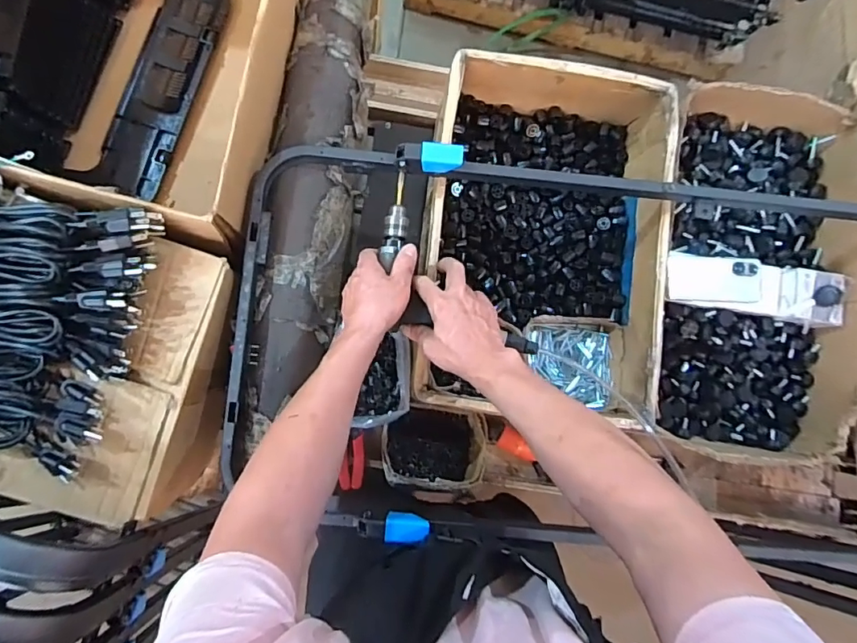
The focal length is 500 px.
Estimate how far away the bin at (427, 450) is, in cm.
82.3
